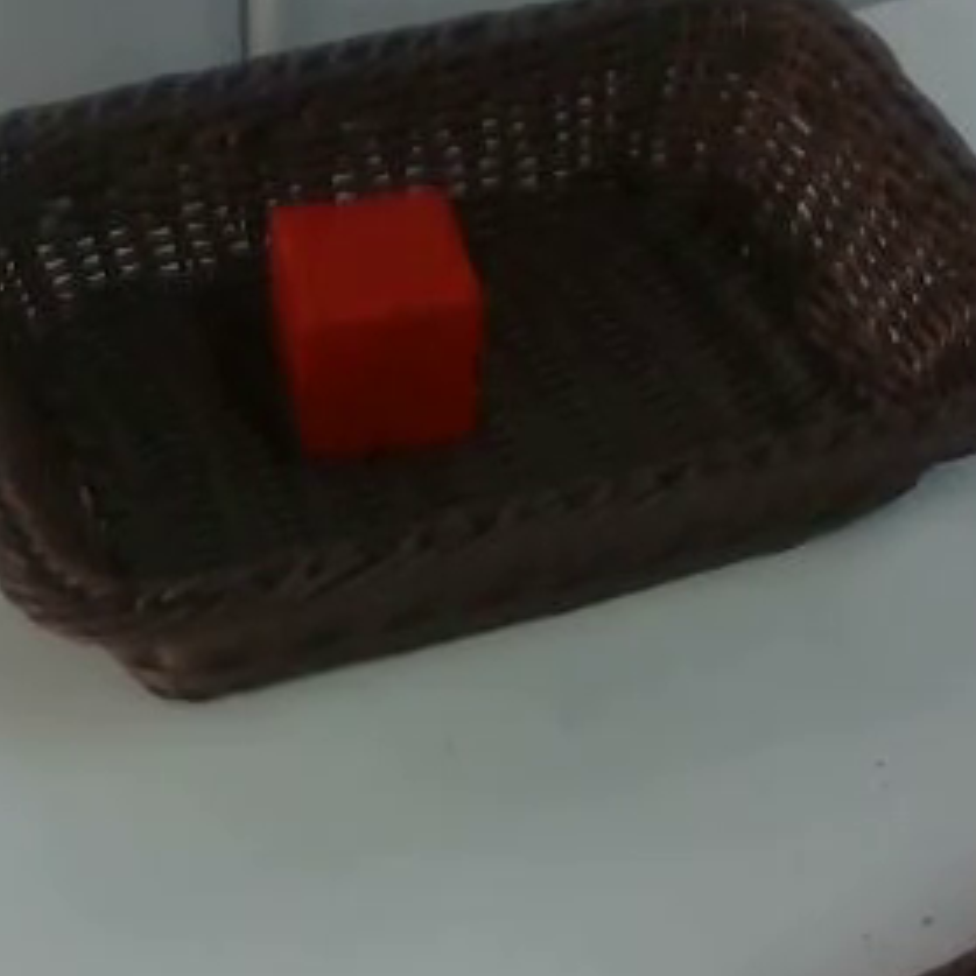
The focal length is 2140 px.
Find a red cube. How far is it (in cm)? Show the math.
Location: (379, 302)
Opposite edges: (365, 201), (397, 451)
Span in the image = √((397 − 365)² + (451 − 201)²) = 252 px
Real span ≈ 6.8 cm
Distance = focal length × real span ÷ span in the image = 2140 × 6.8 ÷ 252 = 57.7 cm
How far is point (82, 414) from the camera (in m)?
0.61
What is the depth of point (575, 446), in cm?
60.3
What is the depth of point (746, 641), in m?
0.58
